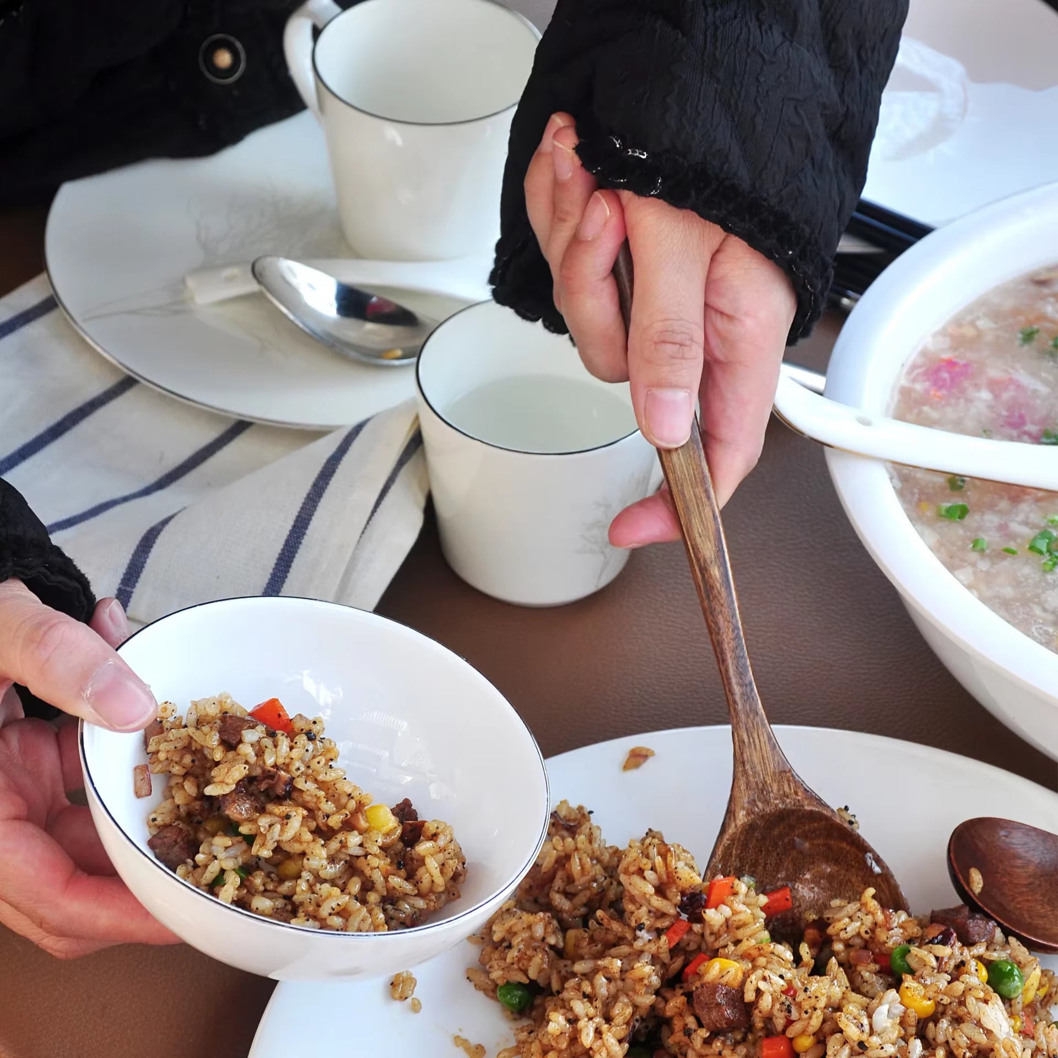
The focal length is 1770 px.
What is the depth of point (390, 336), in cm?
59.5
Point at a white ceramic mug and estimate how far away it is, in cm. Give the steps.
Location: (536, 481)
Endpoints: (471, 306), (572, 600)
Span in pixels = sqrt((572 - 471)^2 + (600 - 306)^2) = 311 px
Real span ≈ 9.5 cm
Depth = focal length * real span / span in pixels = 1770 * 9.5 / 311 = 54.1 cm
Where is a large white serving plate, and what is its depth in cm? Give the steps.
Location: (226, 227)
Endpoints: (49, 225), (484, 297)
Span in pixels = sqrt((484 - 49)^2 + (297 - 225)^2) = 441 px
Real span ≈ 15.3 cm
Depth = focal length * real span / span in pixels = 1770 * 15.3 / 441 = 61.4 cm
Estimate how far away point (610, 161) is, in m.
0.472
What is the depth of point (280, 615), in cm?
46.4
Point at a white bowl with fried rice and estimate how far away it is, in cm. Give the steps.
Location: (316, 788)
Endpoints: (84, 738), (541, 842)
Span in pixels = sqrt((541 - 84)^2 + (842 - 738)^2) = 469 px
Real span ≈ 11.8 cm
Depth = focal length * real span / span in pixels = 1770 * 11.8 / 469 = 44.5 cm
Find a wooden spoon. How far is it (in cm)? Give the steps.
Location: (762, 769)
Endpoints: (619, 256), (815, 912)
Span in pixels = sqrt((815 - 619)^2 + (912 - 256)^2) = 685 px
Real span ≈ 18.2 cm
Depth = focal length * real span / span in pixels = 1770 * 18.2 / 685 = 47.0 cm
